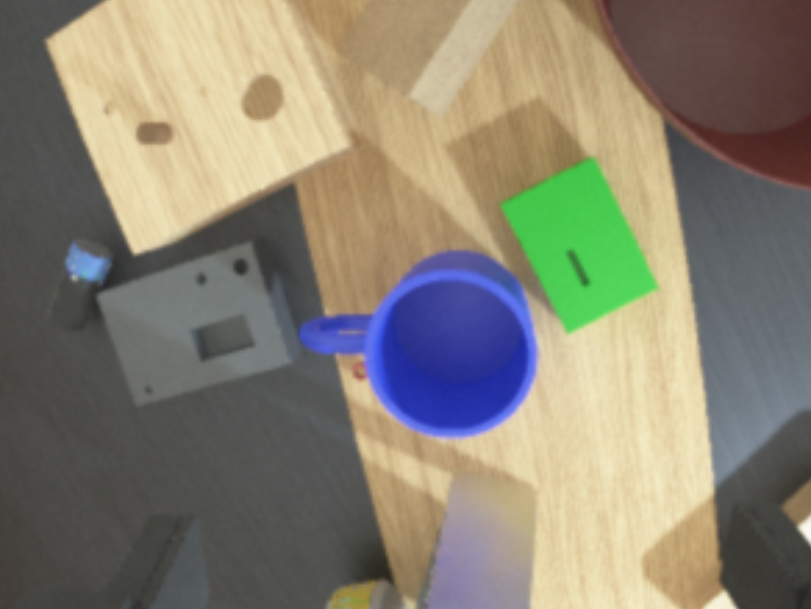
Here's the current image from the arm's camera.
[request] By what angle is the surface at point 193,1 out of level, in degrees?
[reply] About 0 degrees
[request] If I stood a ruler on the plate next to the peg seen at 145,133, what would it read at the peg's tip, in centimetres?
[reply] About 2.1 cm
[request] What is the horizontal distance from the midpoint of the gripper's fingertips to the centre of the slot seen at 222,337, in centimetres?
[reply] About 15.0 cm
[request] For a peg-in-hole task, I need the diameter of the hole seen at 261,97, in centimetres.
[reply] About 2.4 cm
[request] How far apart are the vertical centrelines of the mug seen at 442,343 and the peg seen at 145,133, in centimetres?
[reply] About 18.2 cm
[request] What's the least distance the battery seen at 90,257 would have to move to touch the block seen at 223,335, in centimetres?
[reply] About 0.5 cm
